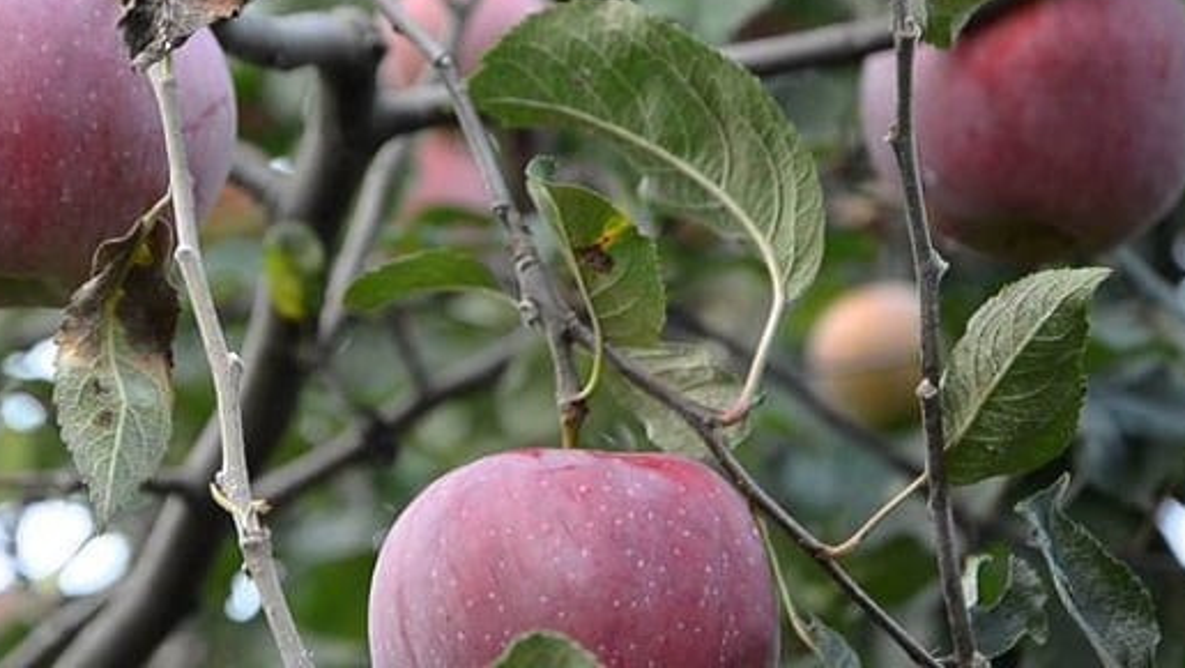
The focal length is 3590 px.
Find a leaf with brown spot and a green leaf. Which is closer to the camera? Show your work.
Leaf with brown spot: at (118, 367), depth ≈ 66.5 cm
Green leaf: at (666, 125), depth ≈ 73.2 cm
Compare the depths: 66.5 < 73.2
Answer: leaf with brown spot
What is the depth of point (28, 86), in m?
0.680
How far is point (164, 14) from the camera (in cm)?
65.5
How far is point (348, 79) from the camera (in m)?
0.833
